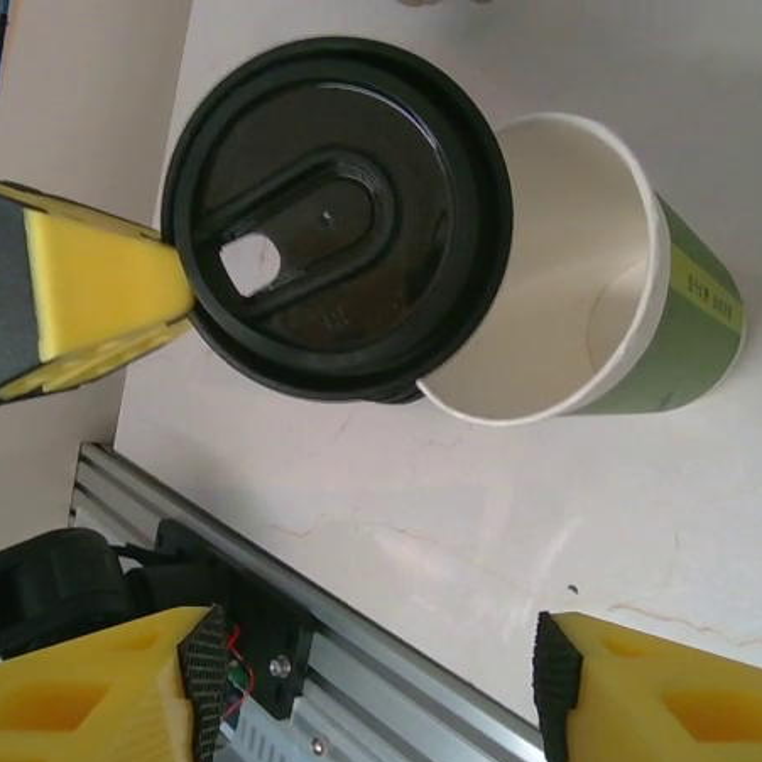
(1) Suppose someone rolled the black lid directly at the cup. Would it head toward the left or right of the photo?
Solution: right
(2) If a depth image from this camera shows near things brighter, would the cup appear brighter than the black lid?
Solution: no
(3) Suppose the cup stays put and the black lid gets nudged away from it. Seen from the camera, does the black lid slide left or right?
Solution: left
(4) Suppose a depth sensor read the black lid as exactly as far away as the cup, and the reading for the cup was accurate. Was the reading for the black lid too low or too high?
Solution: too high
